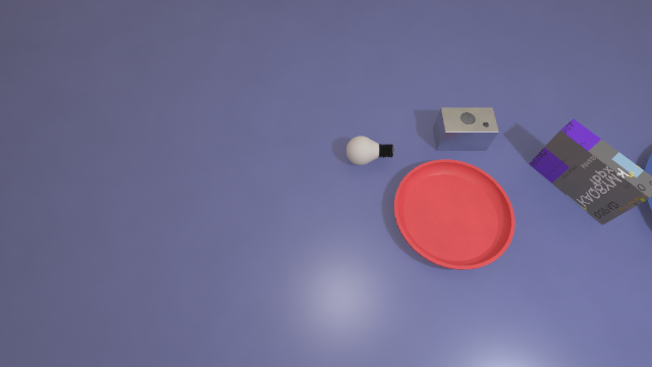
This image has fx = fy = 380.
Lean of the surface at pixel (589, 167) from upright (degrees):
0
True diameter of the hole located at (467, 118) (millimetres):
18
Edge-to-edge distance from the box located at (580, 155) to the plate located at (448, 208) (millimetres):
62
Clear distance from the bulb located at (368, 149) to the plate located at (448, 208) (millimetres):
27
